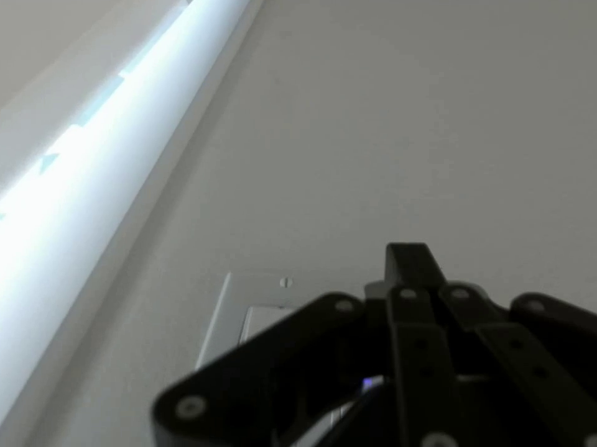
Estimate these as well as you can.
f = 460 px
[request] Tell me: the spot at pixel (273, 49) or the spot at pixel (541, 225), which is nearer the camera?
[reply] The spot at pixel (541, 225)
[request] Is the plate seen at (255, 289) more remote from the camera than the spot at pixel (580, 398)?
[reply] Yep
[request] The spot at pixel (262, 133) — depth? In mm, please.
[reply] 362 mm
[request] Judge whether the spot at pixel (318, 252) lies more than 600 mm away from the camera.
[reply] Nope
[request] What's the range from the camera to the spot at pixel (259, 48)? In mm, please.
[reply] 471 mm
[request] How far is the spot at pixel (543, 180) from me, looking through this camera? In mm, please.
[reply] 293 mm
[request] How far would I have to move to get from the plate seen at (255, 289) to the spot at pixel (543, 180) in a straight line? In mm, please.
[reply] 200 mm
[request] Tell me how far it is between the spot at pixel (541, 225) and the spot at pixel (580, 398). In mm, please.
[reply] 217 mm
